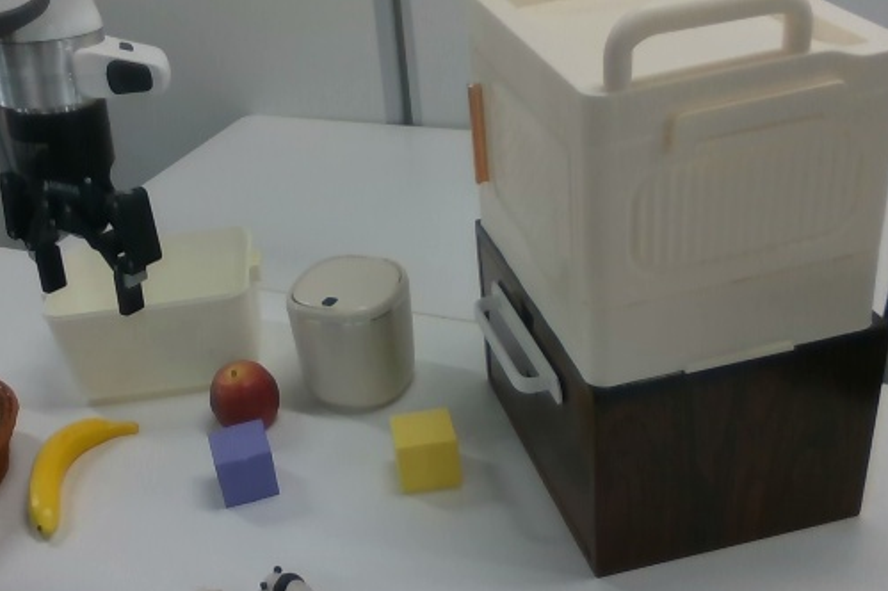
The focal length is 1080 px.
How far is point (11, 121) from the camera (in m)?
0.80
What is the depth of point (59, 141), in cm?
79.3
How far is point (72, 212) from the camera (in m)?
0.83
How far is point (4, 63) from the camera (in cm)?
76.1
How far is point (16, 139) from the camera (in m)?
0.80
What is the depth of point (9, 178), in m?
0.87
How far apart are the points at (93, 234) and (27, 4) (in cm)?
18.3
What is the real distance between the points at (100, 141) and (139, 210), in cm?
5.9
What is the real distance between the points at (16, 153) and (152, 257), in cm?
12.4
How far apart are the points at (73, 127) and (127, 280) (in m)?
0.12
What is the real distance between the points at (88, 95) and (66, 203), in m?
0.09
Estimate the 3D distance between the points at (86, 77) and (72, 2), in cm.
5.1
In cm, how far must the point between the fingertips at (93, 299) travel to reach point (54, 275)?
4.6
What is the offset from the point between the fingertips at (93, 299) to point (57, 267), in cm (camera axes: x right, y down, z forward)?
-3.4, -2.8, 1.7
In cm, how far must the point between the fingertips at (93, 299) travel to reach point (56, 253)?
5.4
